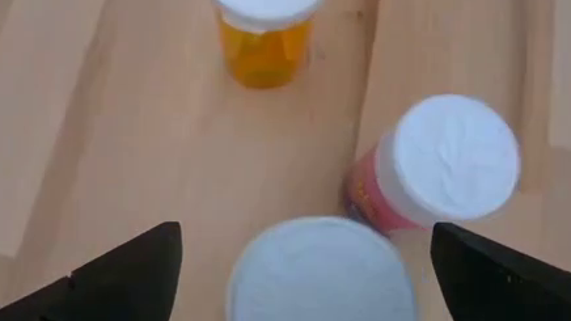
Prompt: Does a leftward nudge carry the pink bottle at pixel (431, 173) away from the centre or toward the centre of the image?
Response: toward the centre

Prompt: Rotate this image 180 degrees: would the pink bottle at pixel (431, 173) then appear higher than the orange bottle at pixel (265, 5)?
Response: yes

Prompt: Filling the blank in 'the orange bottle at pixel (265, 5) is to the ___ of the pink bottle at pixel (431, 173)', which word makes it true, right or left?
Response: left

